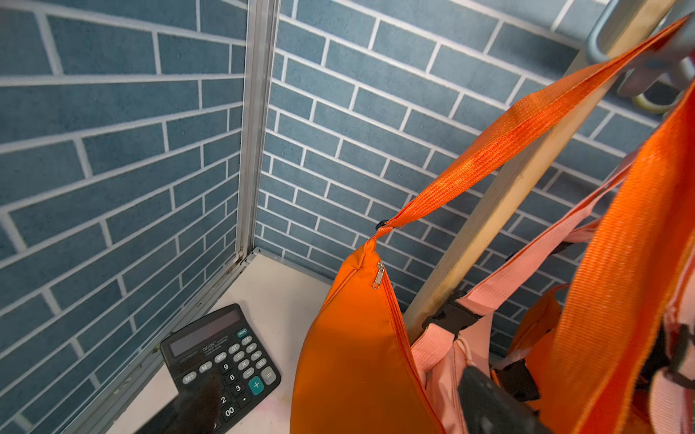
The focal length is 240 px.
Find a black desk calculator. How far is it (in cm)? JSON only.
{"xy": [218, 342], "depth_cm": 37.8}
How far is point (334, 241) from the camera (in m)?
0.552
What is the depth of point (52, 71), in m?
0.194
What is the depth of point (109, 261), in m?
0.303
